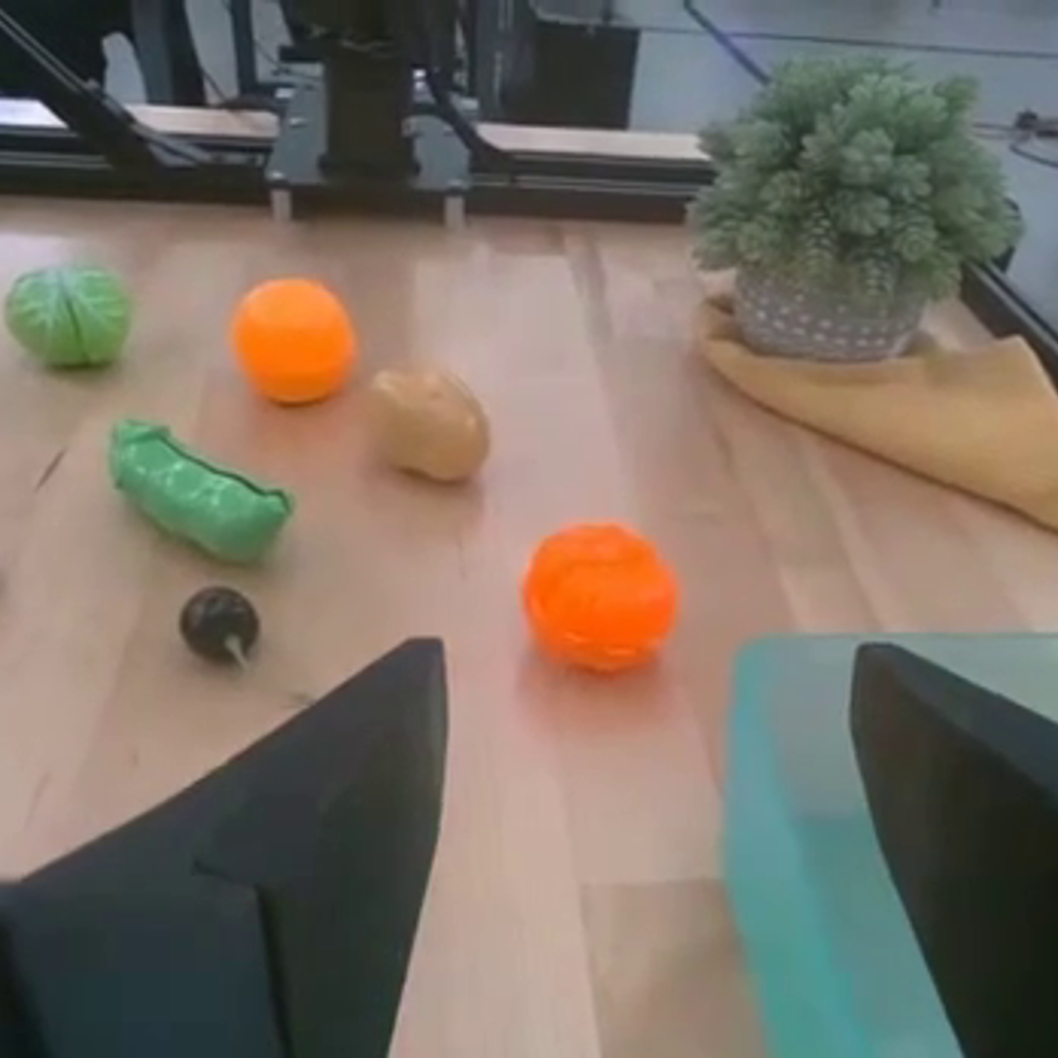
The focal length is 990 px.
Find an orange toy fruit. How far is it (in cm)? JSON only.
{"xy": [597, 591], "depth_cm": 32.0}
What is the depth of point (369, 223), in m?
0.619
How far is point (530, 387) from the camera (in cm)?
48.0
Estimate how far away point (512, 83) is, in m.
2.304
